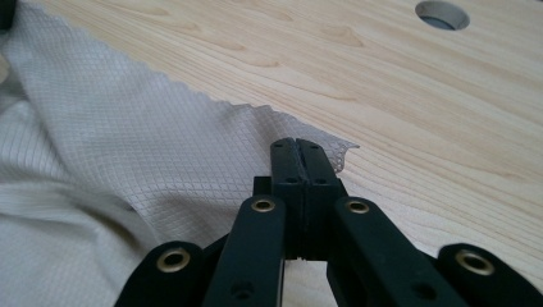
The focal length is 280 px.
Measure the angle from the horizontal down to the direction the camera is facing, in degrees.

~58 deg

